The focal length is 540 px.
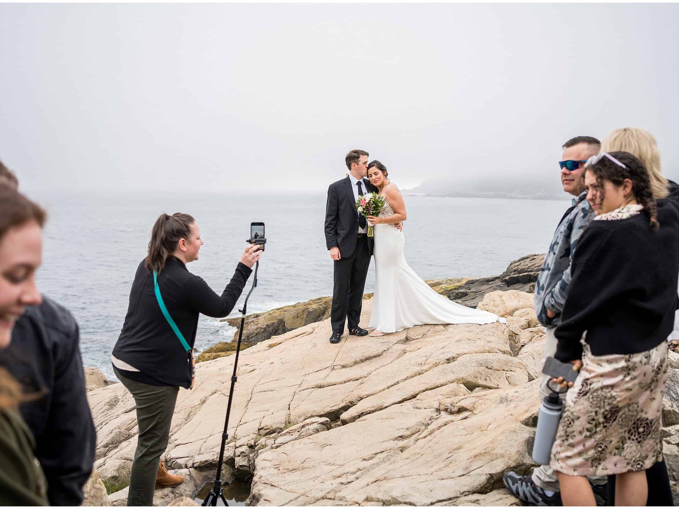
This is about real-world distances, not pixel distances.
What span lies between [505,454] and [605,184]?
223 centimetres

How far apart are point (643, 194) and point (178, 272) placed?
303 cm

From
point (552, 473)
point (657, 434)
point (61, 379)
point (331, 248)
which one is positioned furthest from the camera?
point (331, 248)

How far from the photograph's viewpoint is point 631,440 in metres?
2.92

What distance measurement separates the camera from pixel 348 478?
4.36m

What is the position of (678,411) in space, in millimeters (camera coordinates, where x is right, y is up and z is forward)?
(2730, -1268, 4387)

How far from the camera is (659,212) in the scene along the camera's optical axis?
2.86 meters

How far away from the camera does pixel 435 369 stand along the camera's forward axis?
6336mm

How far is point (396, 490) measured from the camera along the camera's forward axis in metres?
3.88

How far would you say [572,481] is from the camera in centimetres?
296

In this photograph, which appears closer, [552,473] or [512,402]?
[552,473]

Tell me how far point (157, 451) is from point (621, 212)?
11.7ft

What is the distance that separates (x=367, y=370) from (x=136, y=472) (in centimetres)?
334

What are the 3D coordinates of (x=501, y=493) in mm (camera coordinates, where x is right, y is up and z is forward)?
(1146, -1695, 3824)

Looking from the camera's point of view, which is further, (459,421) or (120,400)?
(120,400)

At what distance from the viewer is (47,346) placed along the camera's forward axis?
5.46ft

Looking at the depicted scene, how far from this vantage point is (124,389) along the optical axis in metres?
8.34

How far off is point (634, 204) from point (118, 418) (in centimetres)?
682

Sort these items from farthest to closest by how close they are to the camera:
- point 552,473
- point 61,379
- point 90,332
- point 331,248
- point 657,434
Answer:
point 90,332
point 331,248
point 552,473
point 657,434
point 61,379

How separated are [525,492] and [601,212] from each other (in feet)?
6.46

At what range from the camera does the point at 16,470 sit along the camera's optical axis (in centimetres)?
148

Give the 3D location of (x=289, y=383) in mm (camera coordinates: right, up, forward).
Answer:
(-652, -1672, 6940)
